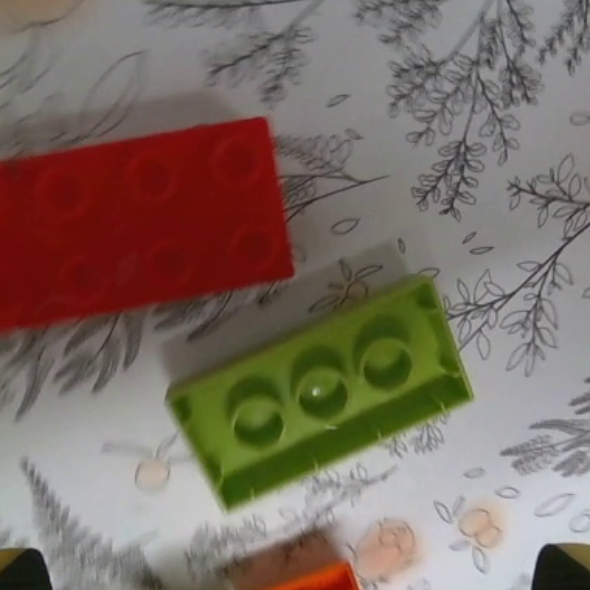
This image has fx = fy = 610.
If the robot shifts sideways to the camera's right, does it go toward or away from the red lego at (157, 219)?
away from
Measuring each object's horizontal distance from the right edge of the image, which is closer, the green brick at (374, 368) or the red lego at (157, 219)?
the green brick
